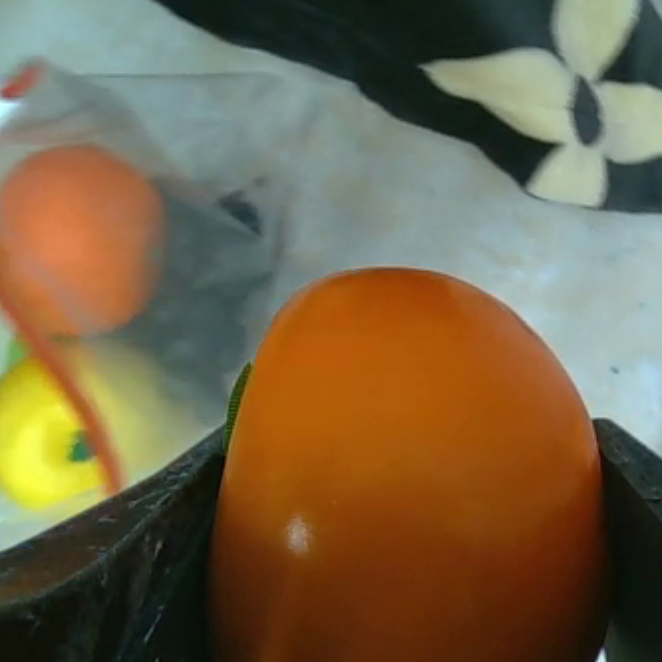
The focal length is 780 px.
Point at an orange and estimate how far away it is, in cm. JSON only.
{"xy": [410, 559], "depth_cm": 9.0}
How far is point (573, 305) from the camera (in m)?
0.398
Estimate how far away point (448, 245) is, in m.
0.409
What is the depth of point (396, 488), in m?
0.093
